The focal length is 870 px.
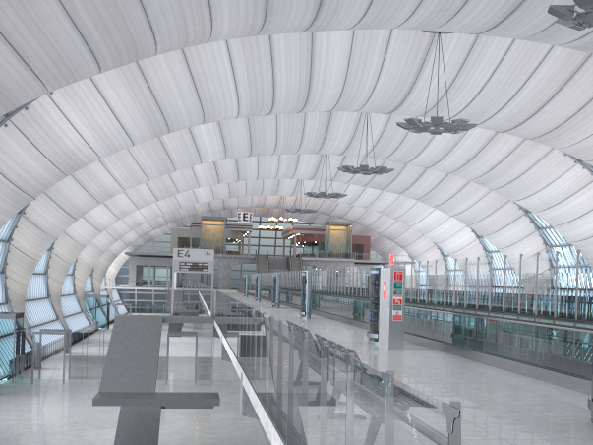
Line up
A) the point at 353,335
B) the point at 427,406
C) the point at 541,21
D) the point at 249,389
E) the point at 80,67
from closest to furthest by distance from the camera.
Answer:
the point at 427,406 → the point at 249,389 → the point at 353,335 → the point at 80,67 → the point at 541,21

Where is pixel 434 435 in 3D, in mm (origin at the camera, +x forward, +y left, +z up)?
(3007, -484, -750)

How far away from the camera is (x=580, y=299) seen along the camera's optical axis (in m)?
15.7

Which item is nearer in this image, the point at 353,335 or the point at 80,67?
the point at 353,335

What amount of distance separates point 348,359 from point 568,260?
1264 cm

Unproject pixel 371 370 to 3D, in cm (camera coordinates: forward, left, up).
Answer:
(412, -36, -71)

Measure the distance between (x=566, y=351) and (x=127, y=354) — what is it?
63.7ft

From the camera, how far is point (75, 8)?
28297 mm

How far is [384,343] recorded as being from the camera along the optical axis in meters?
19.5

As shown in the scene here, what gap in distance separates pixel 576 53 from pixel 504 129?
935 centimetres

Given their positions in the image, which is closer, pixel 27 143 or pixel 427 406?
pixel 427 406

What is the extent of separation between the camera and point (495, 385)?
12597 millimetres

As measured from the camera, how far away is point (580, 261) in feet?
52.0

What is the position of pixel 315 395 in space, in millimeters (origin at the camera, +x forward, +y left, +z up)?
(5944, -127, -1186)

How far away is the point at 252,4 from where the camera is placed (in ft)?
102

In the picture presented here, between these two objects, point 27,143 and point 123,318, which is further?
point 27,143

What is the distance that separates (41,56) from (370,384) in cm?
2774

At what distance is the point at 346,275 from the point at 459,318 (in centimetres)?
2260

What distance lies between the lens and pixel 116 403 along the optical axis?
83.3ft

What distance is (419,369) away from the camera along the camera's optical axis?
14747 millimetres

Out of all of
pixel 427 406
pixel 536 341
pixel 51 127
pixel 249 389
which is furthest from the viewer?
pixel 51 127

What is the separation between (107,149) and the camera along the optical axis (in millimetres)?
49468

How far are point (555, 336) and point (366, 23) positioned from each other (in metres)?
23.7
